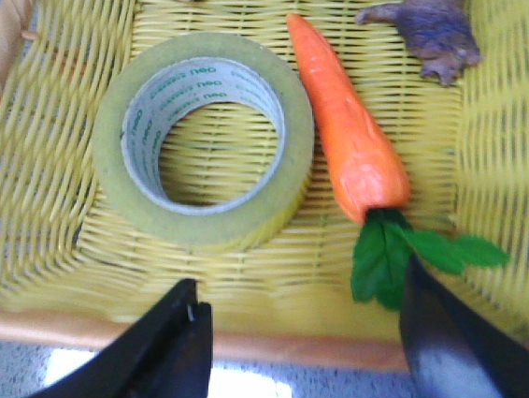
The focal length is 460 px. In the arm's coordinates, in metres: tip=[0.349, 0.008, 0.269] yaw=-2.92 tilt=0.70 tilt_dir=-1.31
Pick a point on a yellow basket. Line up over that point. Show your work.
Yellow basket: pixel (487, 144)
Going straight down, the gripper lands at: (312, 326)
Offset right in the image ≈ 0.098 m
Offset up in the image ≈ 0.094 m
Image right, in the arm's axes = (cos(yaw), sin(yaw)) = (cos(-2.92), sin(-2.92)) = (-0.976, -0.220)
Image up, in the arm's axes = (-sin(yaw), cos(yaw)) = (0.220, -0.976)
Move = offset right × image right + offset up × image up = 0.098 × (-0.976, -0.220) + 0.094 × (0.220, -0.976) = (-0.075, -0.113) m
New position = tip + move = (0.349, 0.008) + (-0.075, -0.113) = (0.274, -0.105) m
Distance to move = √((-0.075)² + (-0.113)²) = 0.136 m
Lined up before the move (within 0.02 m)? 0.136 ≥ 0.02, so no
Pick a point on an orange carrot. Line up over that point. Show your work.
Orange carrot: pixel (368, 175)
Going straight down, the gripper lands at: (312, 326)
Offset right in the image ≈ 0.031 m
Offset up in the image ≈ 0.073 m
Image right, in the arm's axes = (cos(yaw), sin(yaw)) = (cos(-2.92), sin(-2.92)) = (-0.976, -0.220)
Image up, in the arm's axes = (-sin(yaw), cos(yaw)) = (0.220, -0.976)
Move = offset right × image right + offset up × image up = 0.031 × (-0.976, -0.220) + 0.073 × (0.220, -0.976) = (-0.014, -0.078) m
New position = tip + move = (0.349, 0.008) + (-0.014, -0.078) = (0.335, -0.070) m
Distance to move = √((-0.014)² + (-0.078)²) = 0.079 m
Lined up before the move (within 0.02 m)? 0.079 ≥ 0.02, so no
